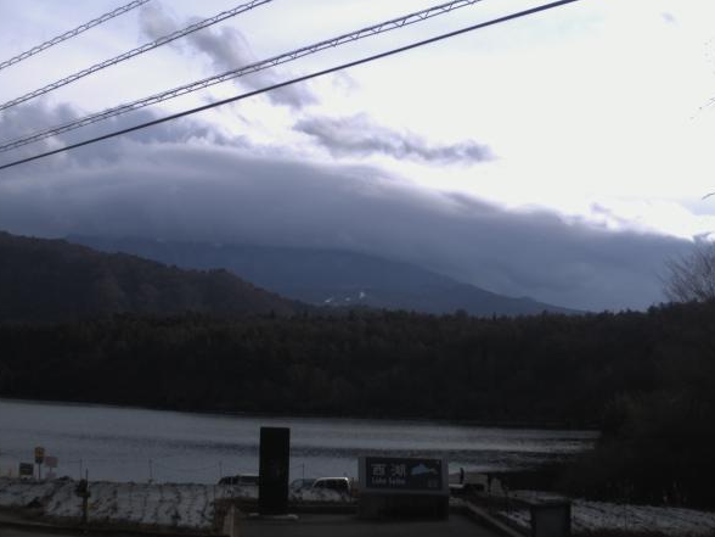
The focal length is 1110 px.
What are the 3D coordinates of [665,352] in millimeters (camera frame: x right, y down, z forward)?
(17204, 4681, 62244)

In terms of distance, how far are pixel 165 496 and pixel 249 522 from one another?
14.3ft

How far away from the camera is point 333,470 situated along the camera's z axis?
59736 millimetres

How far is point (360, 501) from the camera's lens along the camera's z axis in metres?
27.6

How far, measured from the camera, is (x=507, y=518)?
26737 mm

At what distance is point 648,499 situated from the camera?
46772mm

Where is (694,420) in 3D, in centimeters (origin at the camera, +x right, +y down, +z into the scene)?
(1414, 637, 4677)

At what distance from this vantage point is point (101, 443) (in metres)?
74.7

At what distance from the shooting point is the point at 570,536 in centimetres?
2025

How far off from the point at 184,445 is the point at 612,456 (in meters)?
33.1

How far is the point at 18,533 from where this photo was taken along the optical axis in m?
22.7

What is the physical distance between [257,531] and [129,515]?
3.05 m

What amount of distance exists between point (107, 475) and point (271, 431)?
96.0 ft

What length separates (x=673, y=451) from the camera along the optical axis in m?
48.3

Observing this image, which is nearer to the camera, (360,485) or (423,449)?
(360,485)

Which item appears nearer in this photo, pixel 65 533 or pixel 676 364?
pixel 65 533

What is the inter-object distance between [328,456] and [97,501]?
43249mm

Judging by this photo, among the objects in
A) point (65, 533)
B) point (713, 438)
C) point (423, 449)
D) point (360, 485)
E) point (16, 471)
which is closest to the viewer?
point (65, 533)

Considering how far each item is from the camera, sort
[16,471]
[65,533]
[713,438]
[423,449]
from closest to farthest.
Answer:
1. [65,533]
2. [713,438]
3. [16,471]
4. [423,449]

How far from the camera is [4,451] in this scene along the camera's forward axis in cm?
6638

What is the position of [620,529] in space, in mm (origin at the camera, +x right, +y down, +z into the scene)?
(5347, 5285, 22665)

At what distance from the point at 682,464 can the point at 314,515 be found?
23651 millimetres

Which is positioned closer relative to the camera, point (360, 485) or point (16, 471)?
point (360, 485)
